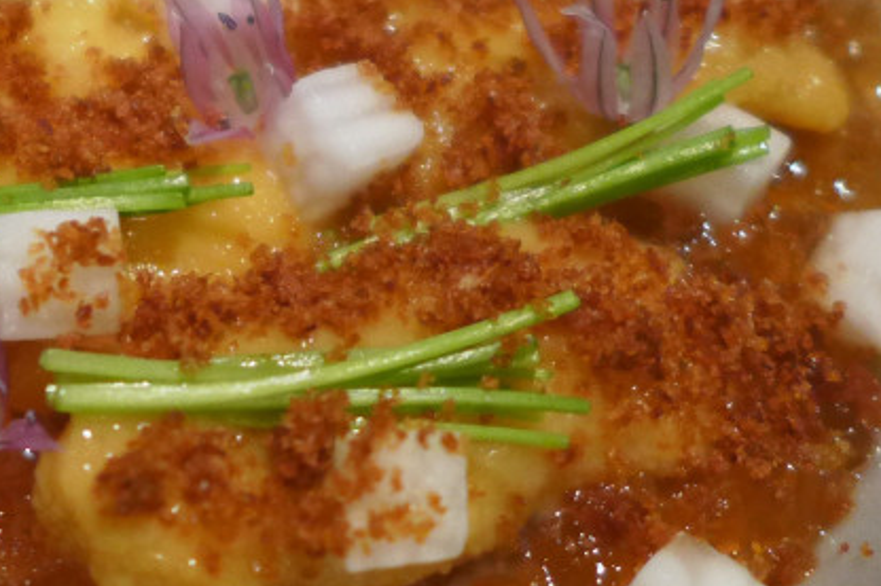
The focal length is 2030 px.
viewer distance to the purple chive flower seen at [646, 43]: 0.12 m.
